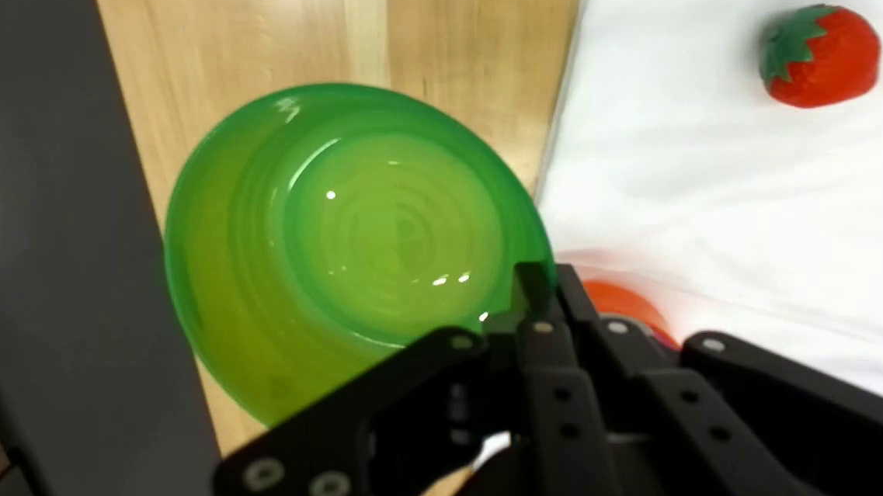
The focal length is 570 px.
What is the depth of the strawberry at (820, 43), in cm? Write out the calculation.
Physical size ≈ 4.4 cm
Edges: (820, 5), (820, 105)
Apparent size = 105 - 5 = 100 px
Distance from the camera = focal length · physical size / apparent size = 570 · 4.4 / 100 = 25.1 cm
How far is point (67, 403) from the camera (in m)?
2.335
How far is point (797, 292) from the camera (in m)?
0.339
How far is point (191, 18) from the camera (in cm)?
36.6
